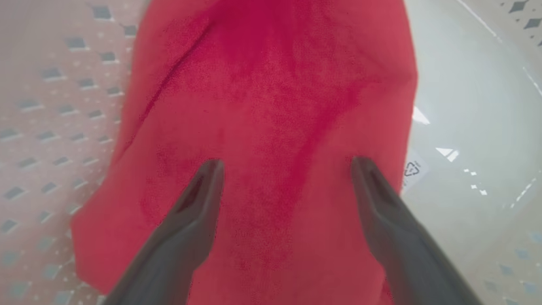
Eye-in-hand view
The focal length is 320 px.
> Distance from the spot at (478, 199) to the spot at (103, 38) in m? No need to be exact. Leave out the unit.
0.23
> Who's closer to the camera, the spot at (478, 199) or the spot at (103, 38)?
spot at (103, 38)
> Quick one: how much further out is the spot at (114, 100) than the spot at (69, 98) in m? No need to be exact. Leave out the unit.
0.03
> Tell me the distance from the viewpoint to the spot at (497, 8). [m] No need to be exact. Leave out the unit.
0.16
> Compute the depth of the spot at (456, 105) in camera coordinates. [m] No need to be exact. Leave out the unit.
0.20
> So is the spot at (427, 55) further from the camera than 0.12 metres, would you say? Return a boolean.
true
